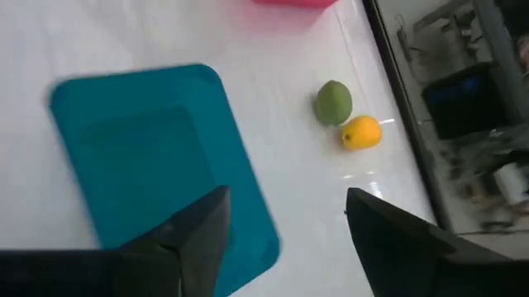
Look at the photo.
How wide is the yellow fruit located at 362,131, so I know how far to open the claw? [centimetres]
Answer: 5.4
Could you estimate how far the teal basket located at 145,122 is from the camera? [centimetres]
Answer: 26.0
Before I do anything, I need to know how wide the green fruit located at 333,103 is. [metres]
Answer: 0.051
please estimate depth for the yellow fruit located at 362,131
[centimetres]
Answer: 36.6
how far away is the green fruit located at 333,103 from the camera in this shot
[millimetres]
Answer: 360
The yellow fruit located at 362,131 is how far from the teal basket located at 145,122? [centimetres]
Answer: 27.0
